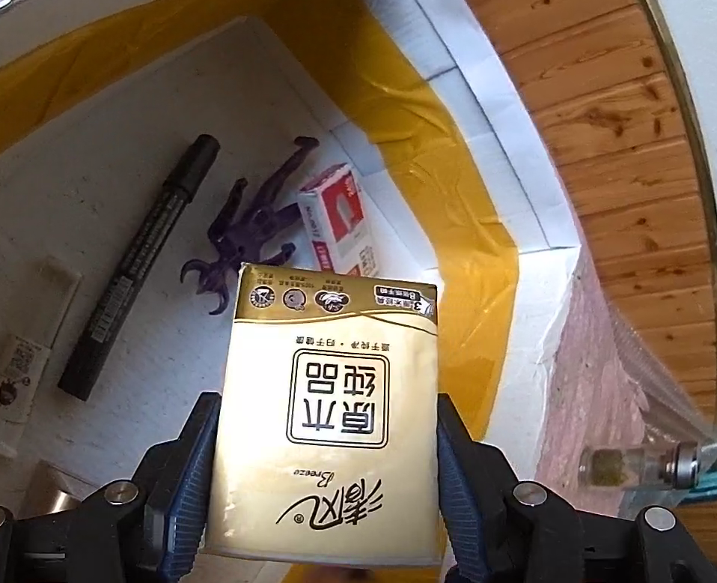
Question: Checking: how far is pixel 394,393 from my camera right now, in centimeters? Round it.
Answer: About 11 cm

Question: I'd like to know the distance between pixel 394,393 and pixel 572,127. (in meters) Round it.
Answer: About 0.57 m

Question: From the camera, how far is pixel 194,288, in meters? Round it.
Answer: About 0.20 m

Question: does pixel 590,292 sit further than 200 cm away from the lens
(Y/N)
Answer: N

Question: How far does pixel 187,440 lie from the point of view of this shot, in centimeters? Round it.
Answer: About 9 cm

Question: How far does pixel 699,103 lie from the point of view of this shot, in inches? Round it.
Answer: About 17 in

